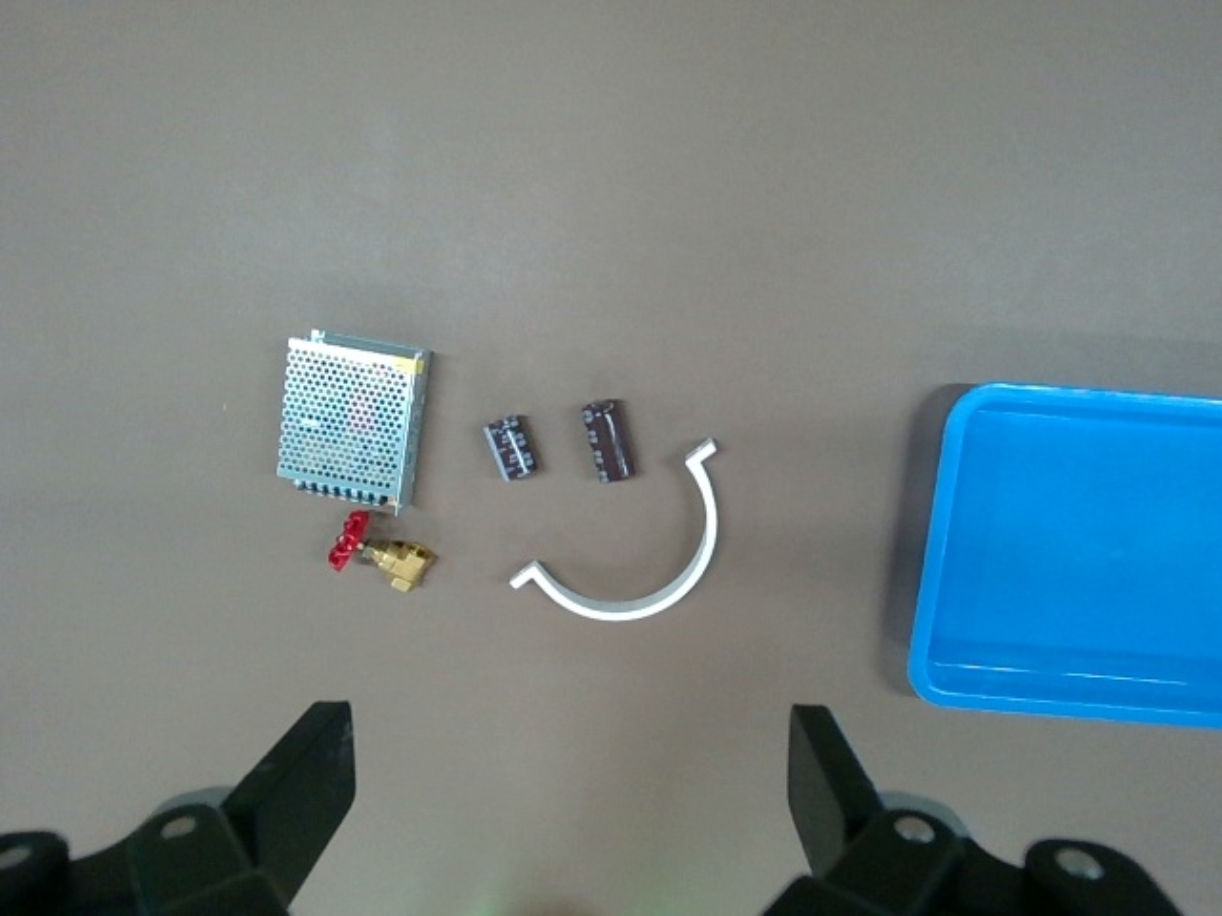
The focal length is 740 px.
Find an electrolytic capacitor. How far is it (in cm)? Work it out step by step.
Position in the image: (604, 420)
Edges: (599, 400), (620, 480)
Span in the image = √((620 − 599)² + (480 − 400)²) = 83 px
Real span ≈ 6.4 cm
Depth = focal length × real span / span in the image = 740 × 6.4 / 83 = 57.1 cm
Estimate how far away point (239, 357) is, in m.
0.60
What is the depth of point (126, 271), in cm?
58.7
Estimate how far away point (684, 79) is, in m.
0.55
